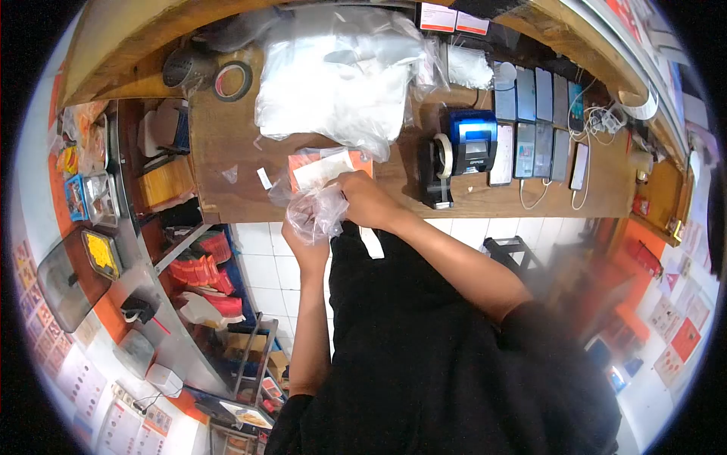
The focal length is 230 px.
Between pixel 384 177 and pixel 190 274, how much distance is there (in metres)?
1.20

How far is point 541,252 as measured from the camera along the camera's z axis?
1769 millimetres

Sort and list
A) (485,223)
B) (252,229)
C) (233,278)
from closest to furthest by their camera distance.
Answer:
1. (233,278)
2. (485,223)
3. (252,229)

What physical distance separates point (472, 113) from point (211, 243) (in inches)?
57.36

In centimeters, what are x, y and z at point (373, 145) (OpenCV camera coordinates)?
(0.7, -14.8, 43.8)

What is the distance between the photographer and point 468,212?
1.986 ft

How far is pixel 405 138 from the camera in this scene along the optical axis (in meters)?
0.52

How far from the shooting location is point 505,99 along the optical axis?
0.47 metres

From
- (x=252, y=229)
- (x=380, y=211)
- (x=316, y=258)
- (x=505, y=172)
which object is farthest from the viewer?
(x=252, y=229)

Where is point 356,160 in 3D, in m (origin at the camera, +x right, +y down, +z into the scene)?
(-0.026, -0.121, 0.448)

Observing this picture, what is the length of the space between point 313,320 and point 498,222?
1607mm

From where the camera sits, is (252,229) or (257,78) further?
(252,229)

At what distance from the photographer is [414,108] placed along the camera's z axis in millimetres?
487

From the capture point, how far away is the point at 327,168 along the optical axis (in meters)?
0.41

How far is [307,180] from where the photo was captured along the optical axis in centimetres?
41.8

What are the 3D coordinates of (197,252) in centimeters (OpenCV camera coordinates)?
(-104.0, 18.5, 112.4)

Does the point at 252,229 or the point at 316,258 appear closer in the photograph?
the point at 316,258

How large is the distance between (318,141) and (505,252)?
159.6 centimetres

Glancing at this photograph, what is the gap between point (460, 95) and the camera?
0.47 m

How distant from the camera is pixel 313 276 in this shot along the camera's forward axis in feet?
1.27

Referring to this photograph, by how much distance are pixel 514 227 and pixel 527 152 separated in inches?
51.14

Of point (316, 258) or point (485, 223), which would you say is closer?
point (316, 258)

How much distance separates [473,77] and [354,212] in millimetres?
377
